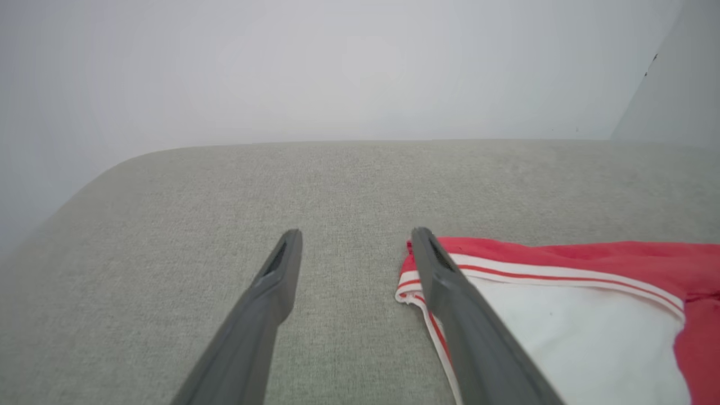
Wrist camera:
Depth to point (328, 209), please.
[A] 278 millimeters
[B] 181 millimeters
A

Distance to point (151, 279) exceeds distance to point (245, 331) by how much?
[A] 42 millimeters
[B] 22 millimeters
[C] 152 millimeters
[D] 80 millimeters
C

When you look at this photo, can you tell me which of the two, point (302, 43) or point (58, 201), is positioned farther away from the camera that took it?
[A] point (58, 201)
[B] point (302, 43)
A

